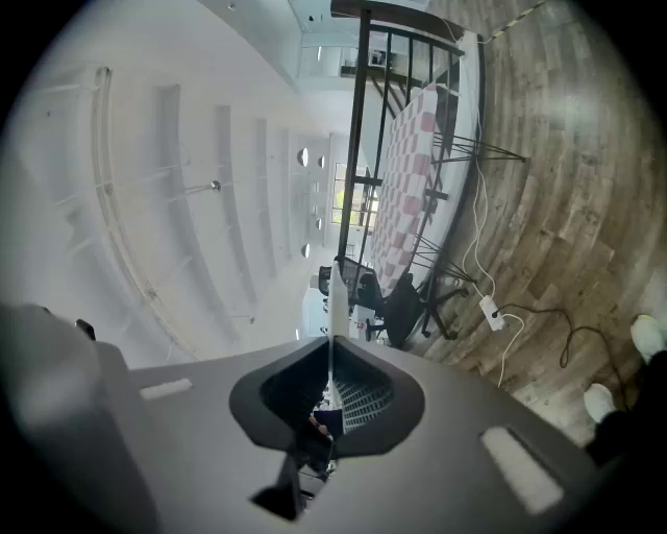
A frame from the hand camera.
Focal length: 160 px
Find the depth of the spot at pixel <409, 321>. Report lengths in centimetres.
111.9 centimetres
